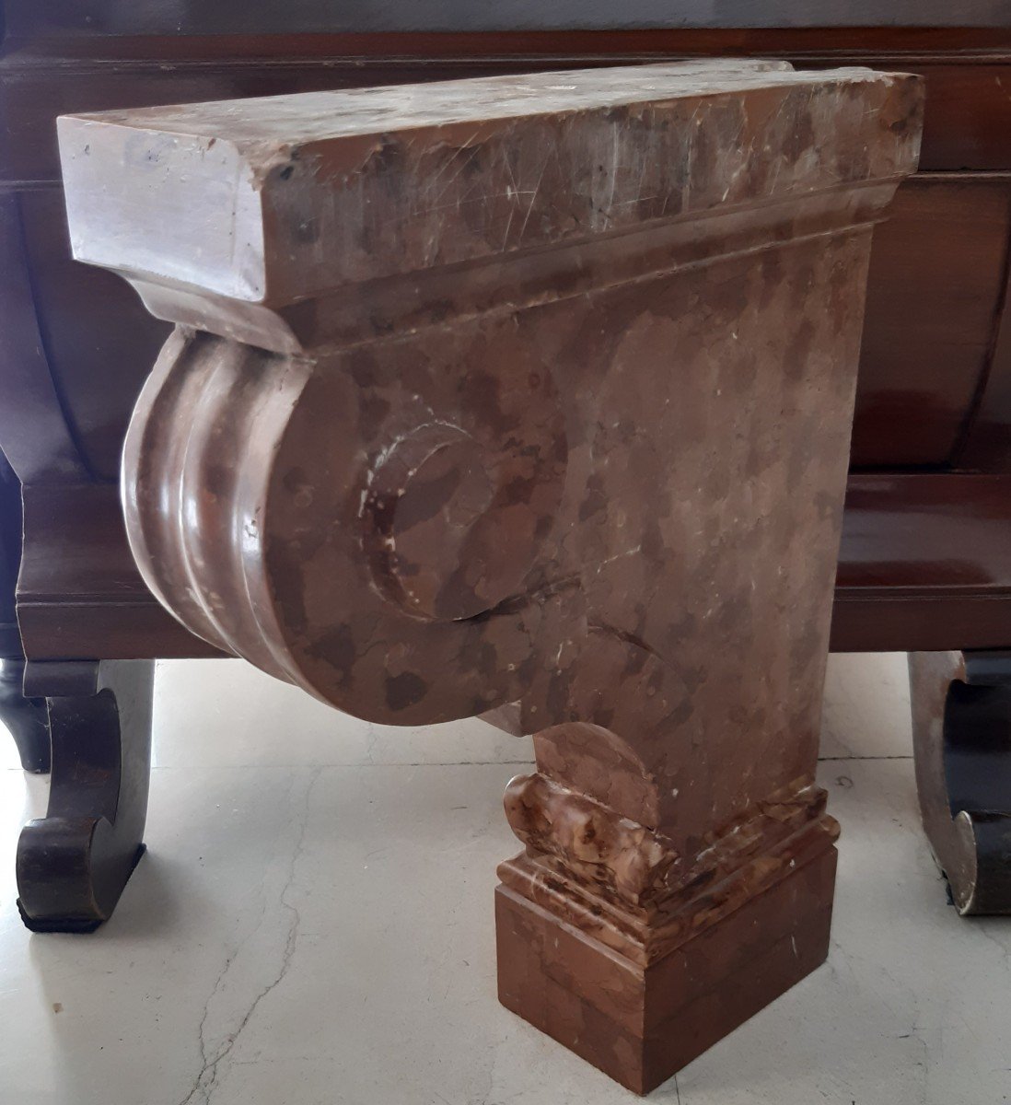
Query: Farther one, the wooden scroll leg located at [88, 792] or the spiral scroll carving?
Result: wooden scroll leg
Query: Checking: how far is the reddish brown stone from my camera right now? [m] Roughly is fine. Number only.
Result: 1.7
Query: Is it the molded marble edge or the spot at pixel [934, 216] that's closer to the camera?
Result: molded marble edge
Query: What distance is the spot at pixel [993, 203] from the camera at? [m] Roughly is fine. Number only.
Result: 2.2
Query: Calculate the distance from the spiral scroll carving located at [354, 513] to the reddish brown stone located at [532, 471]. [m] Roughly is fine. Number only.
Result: 0.2
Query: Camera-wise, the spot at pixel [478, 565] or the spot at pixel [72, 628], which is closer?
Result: spot at pixel [478, 565]
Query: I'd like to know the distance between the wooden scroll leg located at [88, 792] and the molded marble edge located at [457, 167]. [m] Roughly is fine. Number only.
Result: 1.1
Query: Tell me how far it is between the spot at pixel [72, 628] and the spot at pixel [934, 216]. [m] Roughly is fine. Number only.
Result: 1.1
